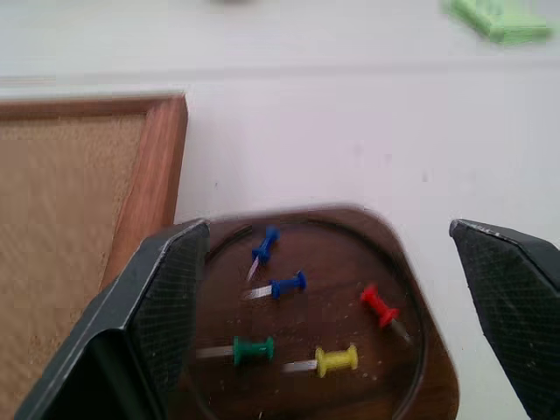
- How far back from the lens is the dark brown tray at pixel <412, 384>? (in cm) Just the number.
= 11.1
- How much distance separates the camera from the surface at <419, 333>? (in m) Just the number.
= 0.120
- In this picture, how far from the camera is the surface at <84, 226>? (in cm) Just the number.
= 13.9
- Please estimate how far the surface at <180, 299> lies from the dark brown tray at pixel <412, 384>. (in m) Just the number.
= 0.082
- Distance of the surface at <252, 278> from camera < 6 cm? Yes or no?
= No.
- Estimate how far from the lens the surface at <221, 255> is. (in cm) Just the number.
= 13.6
